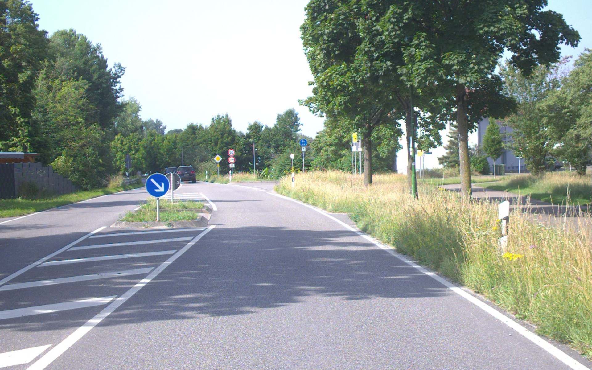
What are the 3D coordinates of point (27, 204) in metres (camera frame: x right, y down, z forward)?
(-10.19, 0.90, 40.38)

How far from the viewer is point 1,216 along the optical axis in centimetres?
3326

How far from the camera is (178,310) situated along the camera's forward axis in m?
11.5

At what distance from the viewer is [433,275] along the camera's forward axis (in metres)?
15.4

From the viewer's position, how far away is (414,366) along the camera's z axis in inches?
329

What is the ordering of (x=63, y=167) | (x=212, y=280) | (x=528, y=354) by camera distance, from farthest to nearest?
(x=63, y=167)
(x=212, y=280)
(x=528, y=354)

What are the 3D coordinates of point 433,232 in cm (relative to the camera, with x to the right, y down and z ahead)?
(224, 81, 1702)

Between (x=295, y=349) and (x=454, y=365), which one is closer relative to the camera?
(x=454, y=365)

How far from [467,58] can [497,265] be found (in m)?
13.4

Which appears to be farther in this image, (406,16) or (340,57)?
(340,57)

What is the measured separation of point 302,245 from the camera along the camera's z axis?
2048 centimetres

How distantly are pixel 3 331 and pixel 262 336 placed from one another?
2446 mm

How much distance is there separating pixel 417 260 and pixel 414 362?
940 centimetres

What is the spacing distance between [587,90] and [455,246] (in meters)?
41.6

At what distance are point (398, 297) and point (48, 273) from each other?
5663 millimetres

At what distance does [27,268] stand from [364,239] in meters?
8.25

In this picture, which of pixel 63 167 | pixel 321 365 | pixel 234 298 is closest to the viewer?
pixel 321 365

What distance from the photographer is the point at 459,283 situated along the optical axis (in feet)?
45.9

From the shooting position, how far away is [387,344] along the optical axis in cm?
925

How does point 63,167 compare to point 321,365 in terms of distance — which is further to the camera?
point 63,167

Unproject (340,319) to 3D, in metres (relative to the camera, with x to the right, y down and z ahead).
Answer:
(0.47, 1.39, 10.71)

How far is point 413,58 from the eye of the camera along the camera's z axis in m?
25.4

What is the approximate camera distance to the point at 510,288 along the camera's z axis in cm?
1159
